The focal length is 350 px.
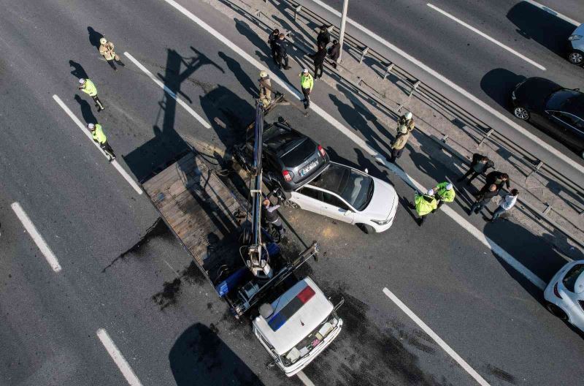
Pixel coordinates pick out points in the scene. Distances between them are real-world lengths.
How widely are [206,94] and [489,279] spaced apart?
1295 centimetres

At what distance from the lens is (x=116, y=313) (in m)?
11.5

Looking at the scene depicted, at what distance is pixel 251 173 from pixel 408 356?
733 cm

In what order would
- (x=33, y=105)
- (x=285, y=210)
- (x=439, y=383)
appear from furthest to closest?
(x=33, y=105) → (x=285, y=210) → (x=439, y=383)

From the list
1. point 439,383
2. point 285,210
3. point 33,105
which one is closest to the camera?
point 439,383

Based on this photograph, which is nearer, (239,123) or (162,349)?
(162,349)

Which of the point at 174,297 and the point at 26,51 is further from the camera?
the point at 26,51

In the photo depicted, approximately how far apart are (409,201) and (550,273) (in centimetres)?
500

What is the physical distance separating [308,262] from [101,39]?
493 inches

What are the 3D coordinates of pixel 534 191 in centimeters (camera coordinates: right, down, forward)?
(885, -4, 1288)

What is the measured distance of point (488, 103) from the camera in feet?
49.1

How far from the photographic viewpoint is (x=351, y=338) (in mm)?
11000

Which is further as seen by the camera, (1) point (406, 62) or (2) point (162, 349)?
(1) point (406, 62)

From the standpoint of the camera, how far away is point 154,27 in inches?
672

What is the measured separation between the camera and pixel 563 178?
12164 mm

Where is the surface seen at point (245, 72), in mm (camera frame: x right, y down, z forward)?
(-2064, -5379, 15727)

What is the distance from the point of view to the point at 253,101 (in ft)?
49.5

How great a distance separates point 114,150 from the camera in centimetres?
1416

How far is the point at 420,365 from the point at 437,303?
1955mm

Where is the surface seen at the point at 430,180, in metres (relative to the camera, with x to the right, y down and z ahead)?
(5.25, -0.48, 13.40)

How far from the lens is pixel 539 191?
1289 centimetres

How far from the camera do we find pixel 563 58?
621 inches

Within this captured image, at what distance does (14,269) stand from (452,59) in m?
19.3
